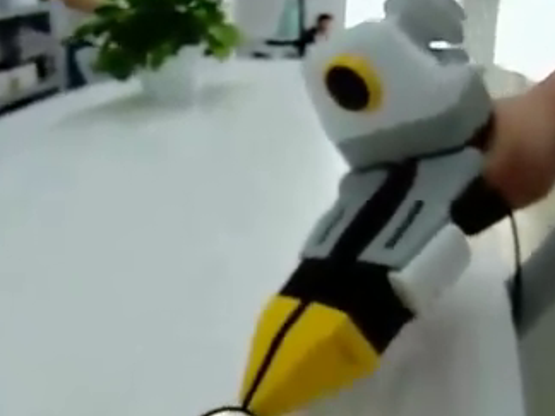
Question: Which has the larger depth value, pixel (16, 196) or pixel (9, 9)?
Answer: Pixel (9, 9)

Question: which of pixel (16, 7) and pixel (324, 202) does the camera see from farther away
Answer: Pixel (16, 7)

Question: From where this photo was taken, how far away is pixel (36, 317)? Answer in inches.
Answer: Approx. 7.8 inches

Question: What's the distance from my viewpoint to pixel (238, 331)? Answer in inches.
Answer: Approx. 8.0 inches

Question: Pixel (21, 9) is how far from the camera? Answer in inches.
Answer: Approx. 58.6 inches

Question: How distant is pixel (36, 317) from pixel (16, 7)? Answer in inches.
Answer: Approx. 90.1 inches

